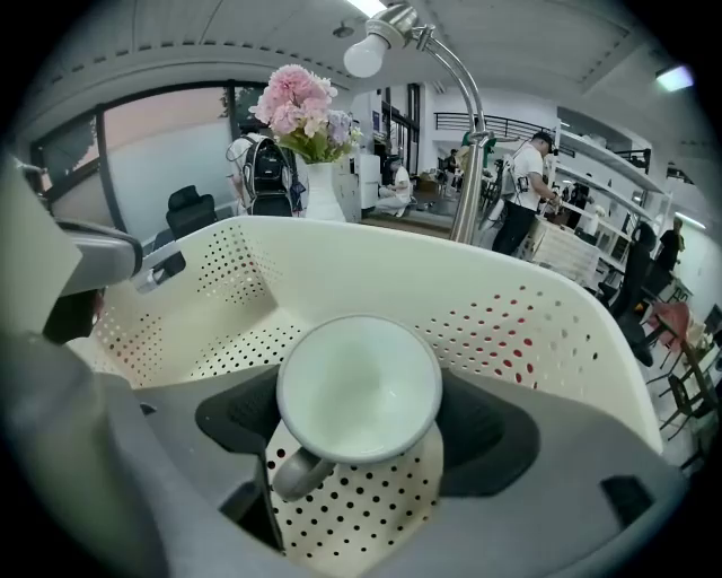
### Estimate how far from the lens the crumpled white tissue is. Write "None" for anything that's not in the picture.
None

### The cup — depth? Write "None" for anything that's not in the picture.
7.2 cm

